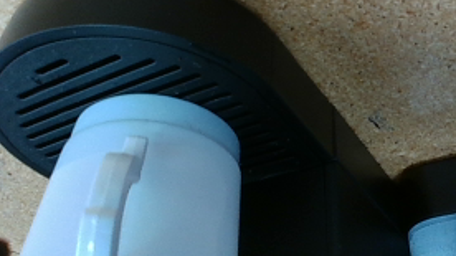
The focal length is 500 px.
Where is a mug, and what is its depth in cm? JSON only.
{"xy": [137, 197], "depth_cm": 15.0}
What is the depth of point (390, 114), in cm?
22.4
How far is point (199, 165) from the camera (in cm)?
16.4
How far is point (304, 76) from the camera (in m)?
0.197
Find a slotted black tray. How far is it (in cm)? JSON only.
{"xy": [146, 65], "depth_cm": 16.1}
